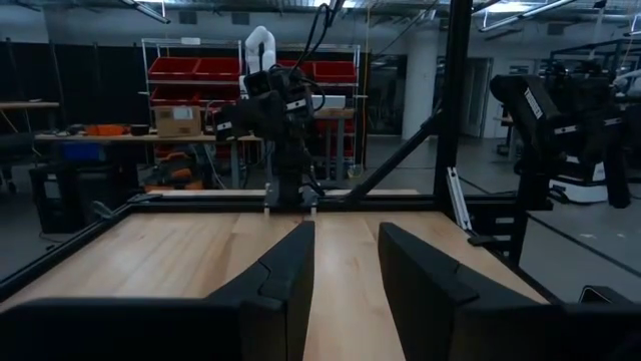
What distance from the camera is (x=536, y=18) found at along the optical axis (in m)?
4.964

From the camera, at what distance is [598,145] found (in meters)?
0.572

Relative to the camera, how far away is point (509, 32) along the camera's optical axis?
502.8 cm

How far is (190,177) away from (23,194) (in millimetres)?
2317

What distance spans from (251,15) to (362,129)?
2359 mm

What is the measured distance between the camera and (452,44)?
2.288 feet

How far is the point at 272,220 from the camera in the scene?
0.712 m

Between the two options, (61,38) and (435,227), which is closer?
(435,227)

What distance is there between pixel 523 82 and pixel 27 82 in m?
4.727

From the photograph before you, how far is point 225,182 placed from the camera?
3252 millimetres

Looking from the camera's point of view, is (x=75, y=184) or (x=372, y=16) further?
(x=372, y=16)

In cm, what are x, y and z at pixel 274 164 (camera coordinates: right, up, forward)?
(-10.6, 4.1, 72.3)

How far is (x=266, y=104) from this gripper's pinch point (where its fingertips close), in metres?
0.442

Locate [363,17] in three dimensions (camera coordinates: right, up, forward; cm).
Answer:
(60.9, 250.2, 487.2)

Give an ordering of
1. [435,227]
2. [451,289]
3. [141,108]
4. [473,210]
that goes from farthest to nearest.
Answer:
[141,108], [473,210], [435,227], [451,289]

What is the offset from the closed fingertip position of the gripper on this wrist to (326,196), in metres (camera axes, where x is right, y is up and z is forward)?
(-0.002, -0.012, 0.702)

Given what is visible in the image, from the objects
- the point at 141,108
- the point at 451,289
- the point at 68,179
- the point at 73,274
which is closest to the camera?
the point at 451,289

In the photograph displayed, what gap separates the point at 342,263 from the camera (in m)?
0.533

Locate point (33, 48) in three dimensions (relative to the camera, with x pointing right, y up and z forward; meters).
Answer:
(-3.195, 1.489, 3.553)

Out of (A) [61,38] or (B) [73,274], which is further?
(A) [61,38]

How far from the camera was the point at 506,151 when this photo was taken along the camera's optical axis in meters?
5.089

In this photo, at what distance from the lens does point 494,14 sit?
5008 mm

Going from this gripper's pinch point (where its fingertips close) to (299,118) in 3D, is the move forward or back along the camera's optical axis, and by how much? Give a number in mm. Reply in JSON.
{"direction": "forward", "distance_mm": 422}

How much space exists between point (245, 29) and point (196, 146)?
2492mm

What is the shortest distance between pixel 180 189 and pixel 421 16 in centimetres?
433.6

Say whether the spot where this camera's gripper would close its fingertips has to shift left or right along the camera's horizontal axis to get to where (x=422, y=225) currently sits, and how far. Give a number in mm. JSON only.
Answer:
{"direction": "right", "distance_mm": 204}

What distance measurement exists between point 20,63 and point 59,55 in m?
0.392
